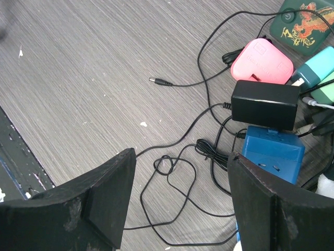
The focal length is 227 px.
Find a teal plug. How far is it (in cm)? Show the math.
Position in the image: (317, 64)
Edges: (308, 59), (324, 79)
Size in pixels = √((324 - 308)² + (79 - 59)²) = 26 px
Real size ≈ 2.7 cm
Depth = focal length · real size / size in pixels = 227 · 2.7 / 26 = 23.6 cm
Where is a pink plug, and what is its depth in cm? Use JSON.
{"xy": [261, 62], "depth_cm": 26.9}
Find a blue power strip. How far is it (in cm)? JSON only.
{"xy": [273, 151], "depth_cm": 23.0}
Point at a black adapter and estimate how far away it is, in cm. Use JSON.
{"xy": [265, 105], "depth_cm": 24.0}
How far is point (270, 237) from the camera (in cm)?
7.6
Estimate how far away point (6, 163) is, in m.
0.408
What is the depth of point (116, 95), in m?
0.354
